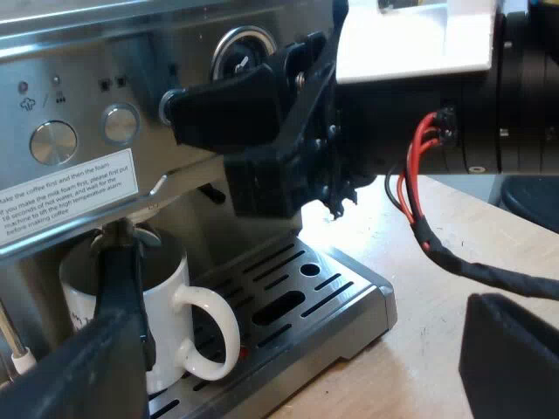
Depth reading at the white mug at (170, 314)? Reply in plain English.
I'd estimate 0.343 m.

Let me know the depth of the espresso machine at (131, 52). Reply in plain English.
The espresso machine at (131, 52) sits about 0.225 m away.

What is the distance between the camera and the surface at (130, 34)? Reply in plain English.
Its depth is about 0.222 m.

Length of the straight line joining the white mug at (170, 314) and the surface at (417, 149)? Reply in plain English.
Close to 0.224 m.

